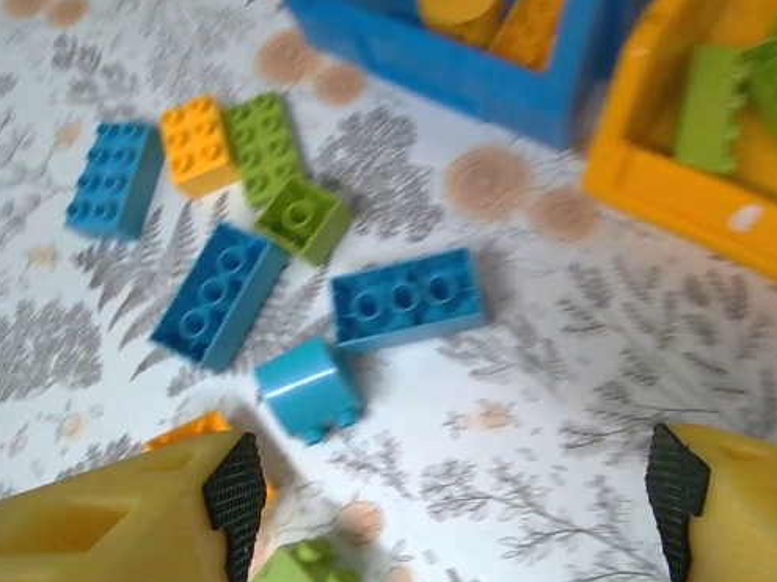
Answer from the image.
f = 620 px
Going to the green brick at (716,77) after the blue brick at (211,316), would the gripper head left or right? right
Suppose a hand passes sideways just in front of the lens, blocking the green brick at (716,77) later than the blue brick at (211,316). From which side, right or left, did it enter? left
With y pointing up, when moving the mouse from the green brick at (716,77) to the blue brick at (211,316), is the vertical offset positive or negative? negative
